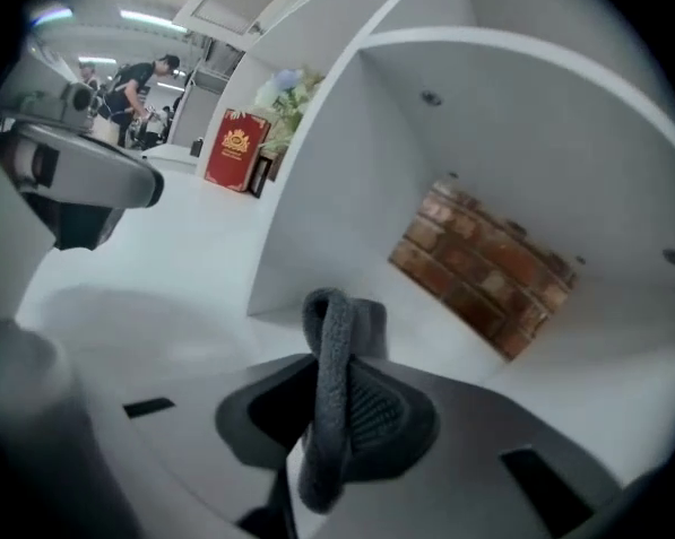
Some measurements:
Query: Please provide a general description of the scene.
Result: A robotic gripper holds a dark grey piece of fabric in front of white shelving with curved edges. A red book with gold decoration and some pale flowers stand on the white surface, and a brick-patterned area is visible behind the shelving. In the background, people are present in a room with bright ceiling lights.
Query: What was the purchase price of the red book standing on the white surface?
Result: The photo cannot show its price.
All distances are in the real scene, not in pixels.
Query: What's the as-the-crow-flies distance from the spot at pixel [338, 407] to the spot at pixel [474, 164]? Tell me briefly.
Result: I get 0.22 m.
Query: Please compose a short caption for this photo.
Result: Gripper holding grey fabric beside white shelving
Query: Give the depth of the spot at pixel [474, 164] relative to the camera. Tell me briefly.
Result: It's 0.12 m away.
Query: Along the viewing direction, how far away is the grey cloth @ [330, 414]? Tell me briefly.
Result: The depth is 0.07 m.
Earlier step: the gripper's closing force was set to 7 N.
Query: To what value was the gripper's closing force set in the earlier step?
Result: The gripper's closing force was set to 7 N.
